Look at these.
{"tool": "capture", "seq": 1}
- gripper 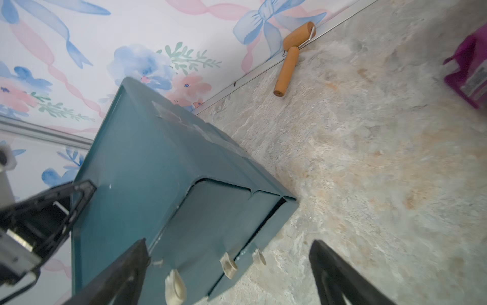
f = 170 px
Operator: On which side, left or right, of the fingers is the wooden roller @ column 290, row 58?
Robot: Right.
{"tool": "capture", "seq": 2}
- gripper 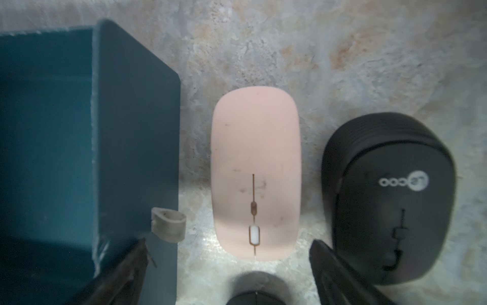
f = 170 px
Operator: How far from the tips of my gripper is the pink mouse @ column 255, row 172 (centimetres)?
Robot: 4.3 cm.
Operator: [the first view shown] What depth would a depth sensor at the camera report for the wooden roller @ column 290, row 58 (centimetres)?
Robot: 33.4 cm.
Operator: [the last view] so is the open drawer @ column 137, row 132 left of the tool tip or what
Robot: Yes.
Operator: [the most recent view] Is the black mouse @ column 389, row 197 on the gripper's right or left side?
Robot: Right.
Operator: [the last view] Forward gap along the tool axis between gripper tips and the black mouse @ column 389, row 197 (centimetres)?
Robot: 0.7 cm.
